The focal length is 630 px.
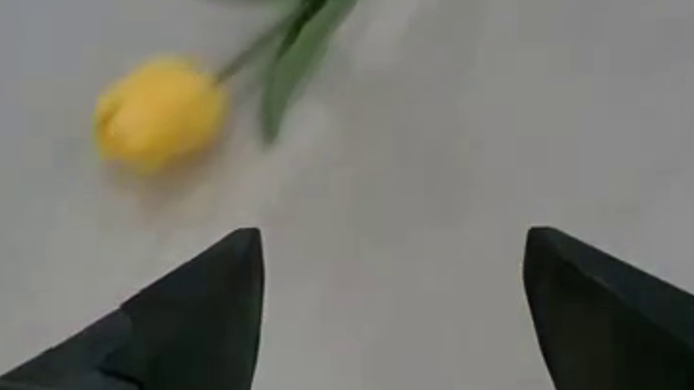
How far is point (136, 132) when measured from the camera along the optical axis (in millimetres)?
213

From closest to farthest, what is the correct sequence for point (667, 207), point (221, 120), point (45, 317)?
1. point (45, 317)
2. point (221, 120)
3. point (667, 207)

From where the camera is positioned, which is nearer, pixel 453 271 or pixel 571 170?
pixel 453 271

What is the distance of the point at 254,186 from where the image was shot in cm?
24.4

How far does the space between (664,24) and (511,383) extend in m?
0.21

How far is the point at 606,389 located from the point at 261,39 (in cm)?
22.8

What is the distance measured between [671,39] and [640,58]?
25mm

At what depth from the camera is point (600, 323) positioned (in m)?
0.08

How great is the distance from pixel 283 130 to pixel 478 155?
0.08 meters

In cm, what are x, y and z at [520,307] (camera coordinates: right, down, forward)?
(6.4, 4.1, 23.4)

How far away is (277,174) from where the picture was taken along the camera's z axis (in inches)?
9.73

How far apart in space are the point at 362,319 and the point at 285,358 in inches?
1.18

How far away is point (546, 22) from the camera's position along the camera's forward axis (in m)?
0.31

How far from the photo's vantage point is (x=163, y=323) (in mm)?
72

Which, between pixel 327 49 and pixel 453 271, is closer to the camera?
pixel 453 271

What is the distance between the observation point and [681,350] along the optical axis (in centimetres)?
6.7

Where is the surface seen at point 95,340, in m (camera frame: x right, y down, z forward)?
(-0.027, 0.016, 0.068)

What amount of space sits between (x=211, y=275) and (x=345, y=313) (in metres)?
0.14

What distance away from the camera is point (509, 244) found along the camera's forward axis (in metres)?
0.25

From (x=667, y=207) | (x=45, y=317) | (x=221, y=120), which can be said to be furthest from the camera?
(x=667, y=207)

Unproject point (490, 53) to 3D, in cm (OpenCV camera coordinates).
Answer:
(6.7, -6.7, 29.3)

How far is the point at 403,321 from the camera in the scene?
8.90 inches
